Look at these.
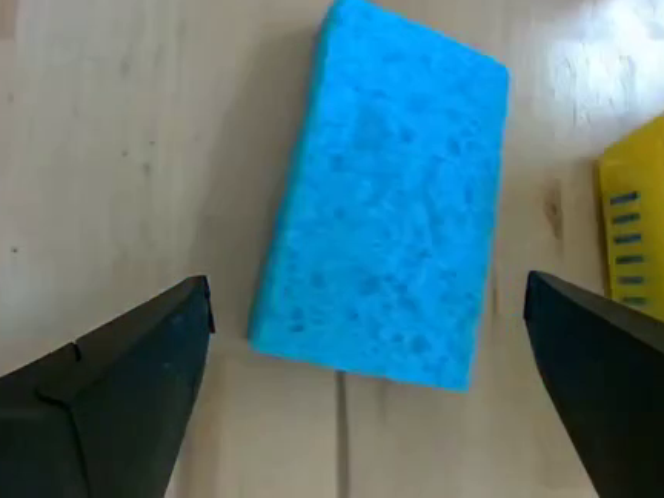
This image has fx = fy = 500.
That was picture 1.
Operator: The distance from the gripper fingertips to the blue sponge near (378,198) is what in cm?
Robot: 3.6
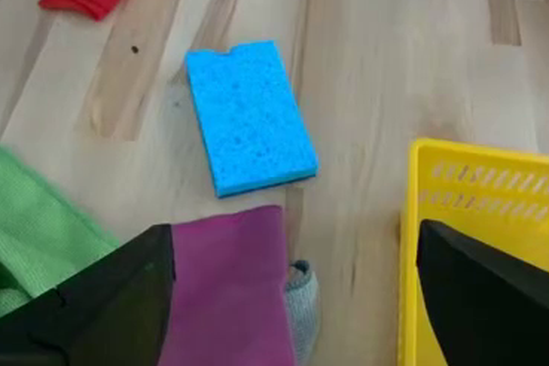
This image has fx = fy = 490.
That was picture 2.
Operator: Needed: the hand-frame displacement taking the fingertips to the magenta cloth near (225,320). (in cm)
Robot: left 2.5, down 7.7, forward 7.2
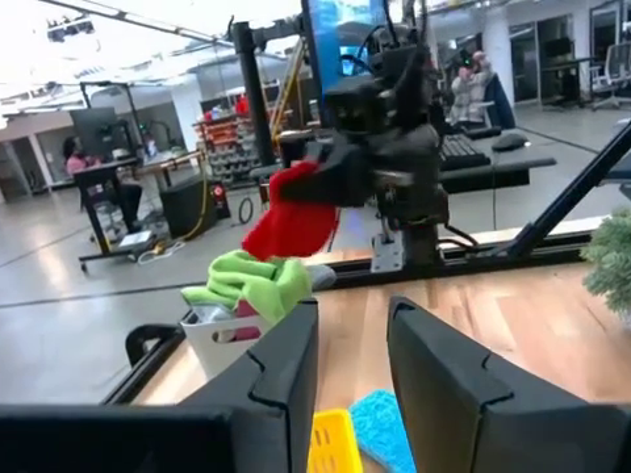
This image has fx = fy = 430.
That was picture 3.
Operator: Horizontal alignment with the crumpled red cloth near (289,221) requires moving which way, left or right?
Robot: left
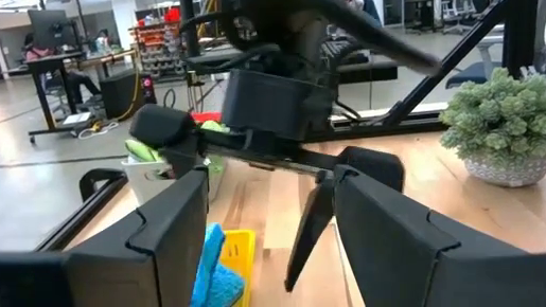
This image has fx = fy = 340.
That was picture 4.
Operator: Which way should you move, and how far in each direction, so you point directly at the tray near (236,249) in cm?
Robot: left 1.6, down 18.8
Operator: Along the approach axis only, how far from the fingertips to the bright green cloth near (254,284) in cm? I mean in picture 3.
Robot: 32.0
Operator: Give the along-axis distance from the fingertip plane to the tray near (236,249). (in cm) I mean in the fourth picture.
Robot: 18.6
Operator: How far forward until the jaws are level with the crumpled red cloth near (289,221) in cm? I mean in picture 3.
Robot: 28.1
